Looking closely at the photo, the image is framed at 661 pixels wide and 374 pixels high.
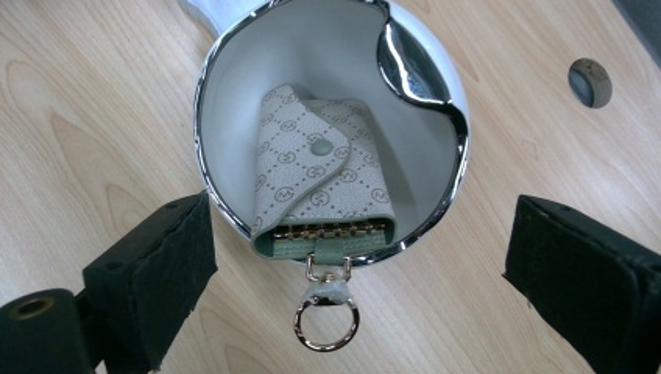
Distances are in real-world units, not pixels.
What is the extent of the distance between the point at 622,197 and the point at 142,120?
0.395 m

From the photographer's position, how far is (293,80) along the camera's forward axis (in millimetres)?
204

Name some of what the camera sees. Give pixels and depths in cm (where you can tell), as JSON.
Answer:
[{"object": "pale monogrammed key case", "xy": [325, 183], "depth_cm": 15.3}, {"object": "white chrome-rimmed bowl", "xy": [234, 117], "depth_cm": 19.0}, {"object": "wooden table", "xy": [94, 94], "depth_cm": 21.6}, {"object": "metal ring", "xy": [326, 321]}]

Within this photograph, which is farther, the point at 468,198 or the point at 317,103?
the point at 468,198

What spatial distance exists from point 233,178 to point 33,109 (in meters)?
0.145

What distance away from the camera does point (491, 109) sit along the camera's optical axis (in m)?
0.281

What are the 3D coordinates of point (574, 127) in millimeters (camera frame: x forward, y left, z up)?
(298, -218, 54)

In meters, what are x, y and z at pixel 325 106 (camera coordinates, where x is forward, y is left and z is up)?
(0.202, 0.002, 0.048)

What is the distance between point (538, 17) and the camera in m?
0.307

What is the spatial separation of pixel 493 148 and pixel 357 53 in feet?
0.519

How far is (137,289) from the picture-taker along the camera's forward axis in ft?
0.197

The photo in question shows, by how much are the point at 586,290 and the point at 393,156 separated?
5.41 inches

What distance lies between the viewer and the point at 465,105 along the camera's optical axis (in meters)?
0.144

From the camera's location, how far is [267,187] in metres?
0.150

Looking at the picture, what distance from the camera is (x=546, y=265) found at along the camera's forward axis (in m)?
0.078

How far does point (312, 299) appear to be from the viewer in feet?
0.460

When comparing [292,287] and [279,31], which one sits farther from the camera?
[292,287]

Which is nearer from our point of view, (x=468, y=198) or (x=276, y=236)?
(x=276, y=236)
